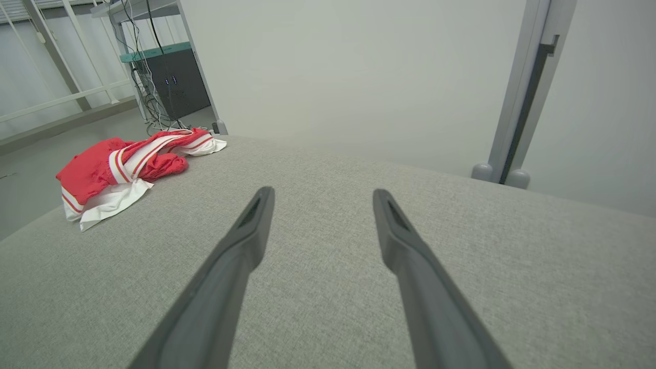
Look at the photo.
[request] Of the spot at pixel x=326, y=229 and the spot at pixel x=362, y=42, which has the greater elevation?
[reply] the spot at pixel x=362, y=42
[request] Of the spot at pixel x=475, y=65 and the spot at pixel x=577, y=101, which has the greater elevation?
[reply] the spot at pixel x=475, y=65
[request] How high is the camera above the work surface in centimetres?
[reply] 17.9 centimetres
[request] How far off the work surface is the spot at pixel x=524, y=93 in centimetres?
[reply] 4.1 centimetres
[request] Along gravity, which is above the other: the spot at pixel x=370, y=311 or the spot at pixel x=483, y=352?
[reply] the spot at pixel x=483, y=352
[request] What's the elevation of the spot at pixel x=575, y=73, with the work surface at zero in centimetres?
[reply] 8.3 centimetres
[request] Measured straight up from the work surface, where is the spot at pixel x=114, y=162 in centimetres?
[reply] 4.6 centimetres
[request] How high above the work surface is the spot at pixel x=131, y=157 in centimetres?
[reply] 4.1 centimetres
